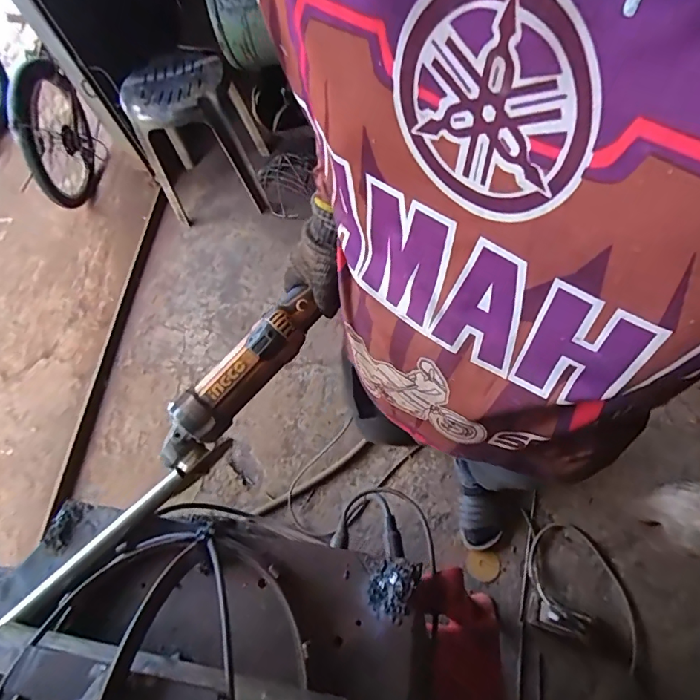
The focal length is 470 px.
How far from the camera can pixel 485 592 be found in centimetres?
110.5

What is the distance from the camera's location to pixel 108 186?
1879mm

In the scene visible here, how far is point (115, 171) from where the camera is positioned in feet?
6.22

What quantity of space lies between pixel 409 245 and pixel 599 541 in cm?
113.7

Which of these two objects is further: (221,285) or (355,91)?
(221,285)

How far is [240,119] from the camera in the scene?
1692 mm

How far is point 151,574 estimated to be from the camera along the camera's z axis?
1.410ft

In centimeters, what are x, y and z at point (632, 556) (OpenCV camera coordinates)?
(65.8, 47.9, 108.2)

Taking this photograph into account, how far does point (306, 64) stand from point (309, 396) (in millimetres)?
1161

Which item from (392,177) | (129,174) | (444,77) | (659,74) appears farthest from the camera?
(129,174)

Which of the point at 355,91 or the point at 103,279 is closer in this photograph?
the point at 355,91

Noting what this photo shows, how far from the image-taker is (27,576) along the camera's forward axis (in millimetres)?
447

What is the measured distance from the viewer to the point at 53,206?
197.7 centimetres

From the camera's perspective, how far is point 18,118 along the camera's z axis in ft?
5.04

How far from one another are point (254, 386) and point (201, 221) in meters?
1.28

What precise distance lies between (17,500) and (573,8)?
1.71 m

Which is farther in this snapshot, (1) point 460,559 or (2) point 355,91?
(1) point 460,559

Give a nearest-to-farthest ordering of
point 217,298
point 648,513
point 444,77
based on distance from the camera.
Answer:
point 444,77
point 648,513
point 217,298

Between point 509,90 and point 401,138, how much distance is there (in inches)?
2.29

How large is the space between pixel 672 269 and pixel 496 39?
10.7cm

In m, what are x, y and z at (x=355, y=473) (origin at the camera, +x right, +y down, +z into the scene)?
(0.016, 0.328, 1.263)

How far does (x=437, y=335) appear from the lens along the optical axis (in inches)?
10.96

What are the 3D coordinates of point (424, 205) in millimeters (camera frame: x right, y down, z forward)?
(39, -75, 236)
